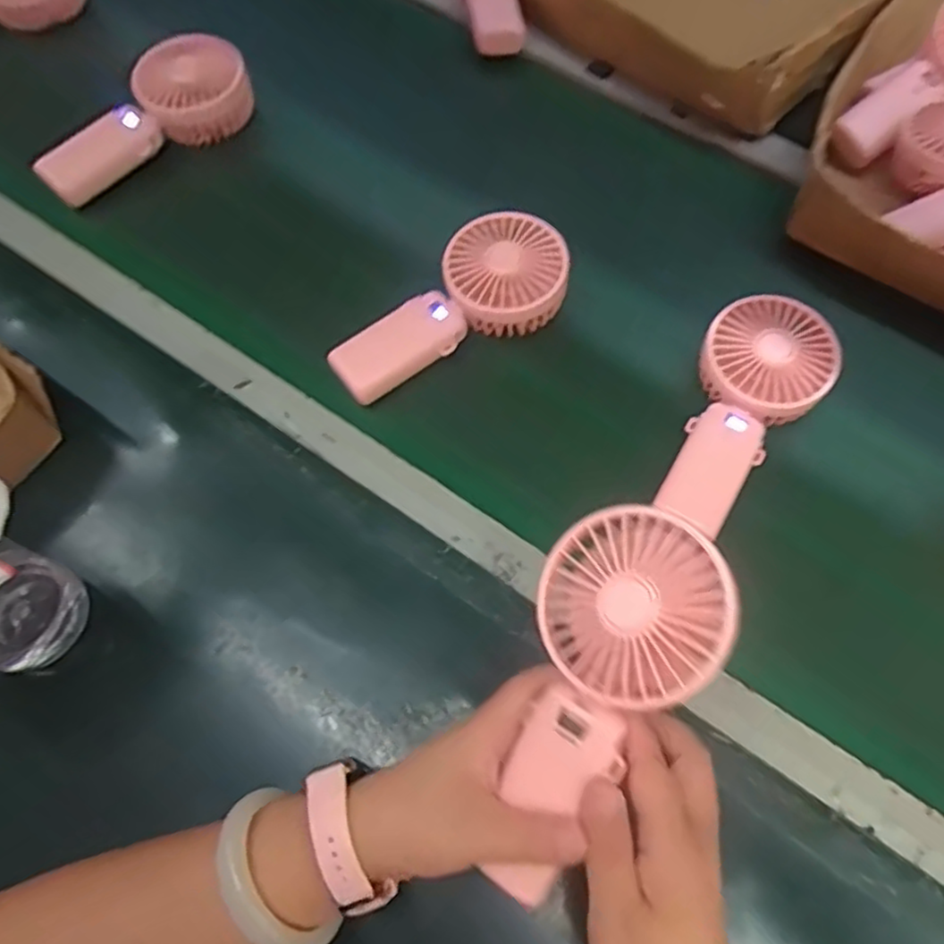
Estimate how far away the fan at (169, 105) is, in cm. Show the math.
Endpoints: (32, 167), (246, 65)
True span ≈ 19.7 cm
Span in the image = √((246 − 32)² + (167 − 65)²) = 237 px
Focal length ≈ 700 px
Distance = focal length × true span / span in the image = 700 × 19.7 / 237 = 58.2 cm
